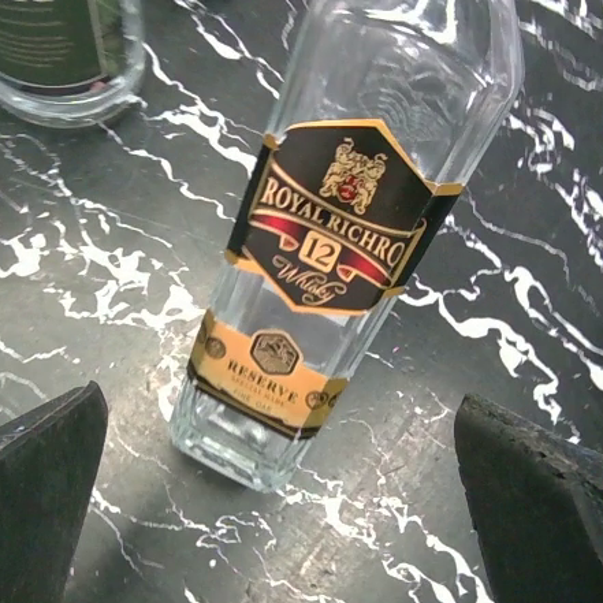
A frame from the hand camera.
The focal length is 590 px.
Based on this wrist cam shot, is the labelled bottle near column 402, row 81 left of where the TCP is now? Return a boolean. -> False
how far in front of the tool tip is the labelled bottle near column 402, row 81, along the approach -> 0.08 m
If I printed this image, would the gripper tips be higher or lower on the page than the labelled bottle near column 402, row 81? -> Lower
